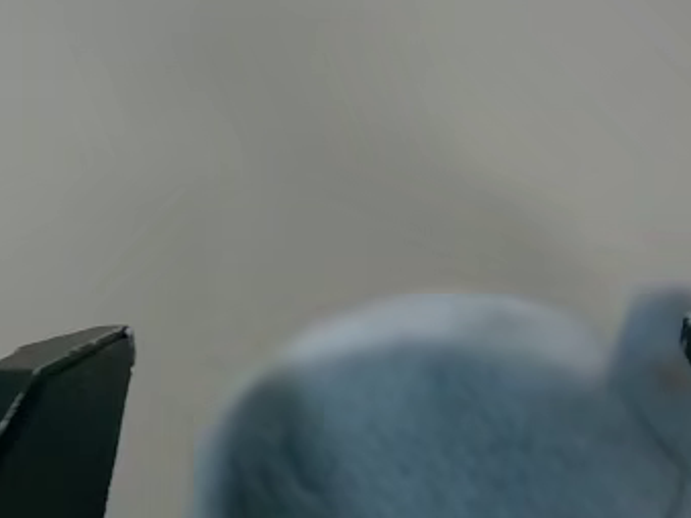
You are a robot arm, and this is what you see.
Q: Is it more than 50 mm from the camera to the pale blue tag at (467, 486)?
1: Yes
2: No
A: 1
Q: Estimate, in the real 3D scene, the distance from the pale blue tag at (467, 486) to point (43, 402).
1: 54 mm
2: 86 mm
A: 1
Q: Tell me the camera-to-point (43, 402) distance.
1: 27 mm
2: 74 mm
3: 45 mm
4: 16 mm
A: 2
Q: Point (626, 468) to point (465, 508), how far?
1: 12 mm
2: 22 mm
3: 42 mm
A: 2
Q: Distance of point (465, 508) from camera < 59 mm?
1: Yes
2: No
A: 2
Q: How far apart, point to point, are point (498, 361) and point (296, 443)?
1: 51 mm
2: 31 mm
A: 2
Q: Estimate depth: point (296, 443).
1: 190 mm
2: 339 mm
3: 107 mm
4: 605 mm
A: 3
